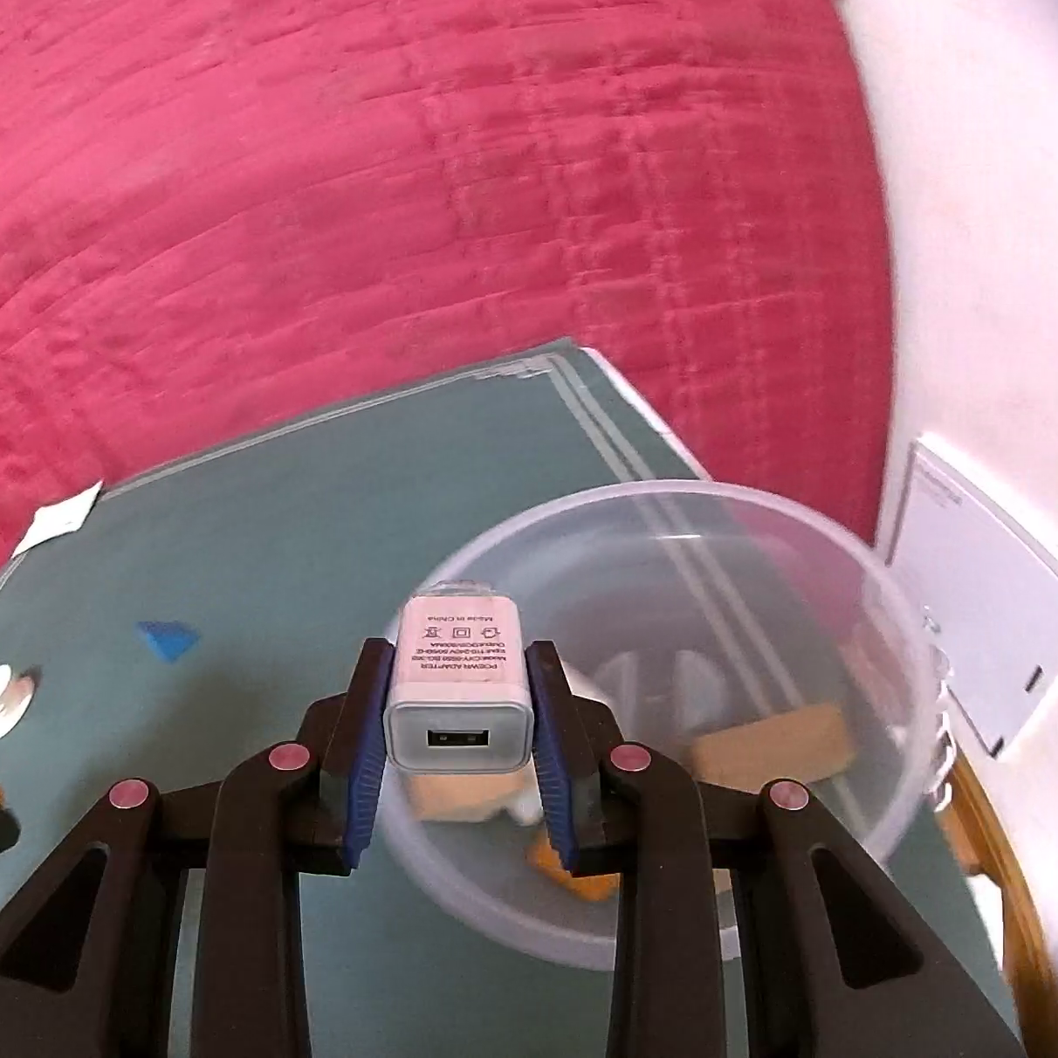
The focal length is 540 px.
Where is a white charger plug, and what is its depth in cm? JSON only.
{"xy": [461, 693], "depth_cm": 9.8}
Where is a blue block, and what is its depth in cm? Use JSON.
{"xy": [170, 638], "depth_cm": 31.5}
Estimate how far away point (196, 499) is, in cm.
50.1
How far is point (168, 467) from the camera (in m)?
0.612
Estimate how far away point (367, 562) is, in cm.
34.2
